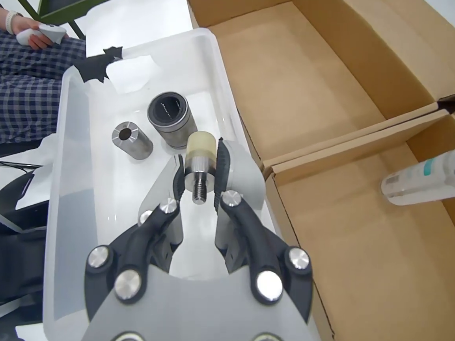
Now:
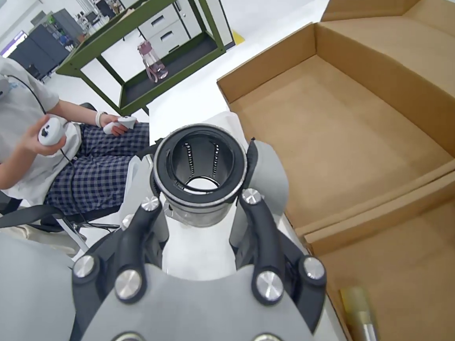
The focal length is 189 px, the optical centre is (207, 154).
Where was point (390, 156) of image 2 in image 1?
[338, 110]
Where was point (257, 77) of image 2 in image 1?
[230, 7]
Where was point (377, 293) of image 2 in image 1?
[312, 218]
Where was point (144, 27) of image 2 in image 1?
out of view
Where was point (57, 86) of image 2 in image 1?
out of view
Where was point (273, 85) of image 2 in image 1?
[244, 22]
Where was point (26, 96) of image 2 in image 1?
out of view
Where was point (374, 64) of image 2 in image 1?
[346, 23]
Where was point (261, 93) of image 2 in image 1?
[231, 27]
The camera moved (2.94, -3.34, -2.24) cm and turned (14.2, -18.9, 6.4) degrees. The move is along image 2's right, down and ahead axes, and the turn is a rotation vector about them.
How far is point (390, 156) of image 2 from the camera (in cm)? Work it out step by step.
Match in image 1: (338, 110)
Lens distortion: too large to triangulate
Depth: about 22.1 cm
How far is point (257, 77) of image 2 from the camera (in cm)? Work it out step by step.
Match in image 1: (230, 7)
Lens distortion: too large to triangulate
Depth: about 38.8 cm
